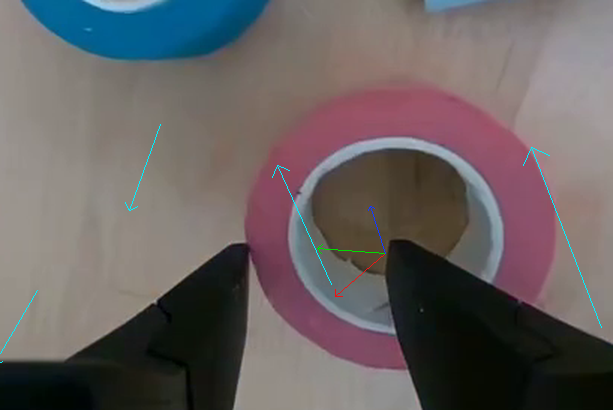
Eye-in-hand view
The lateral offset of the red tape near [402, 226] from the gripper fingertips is 0.9 inches to the right.
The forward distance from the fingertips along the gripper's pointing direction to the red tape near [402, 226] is 0.6 inches.
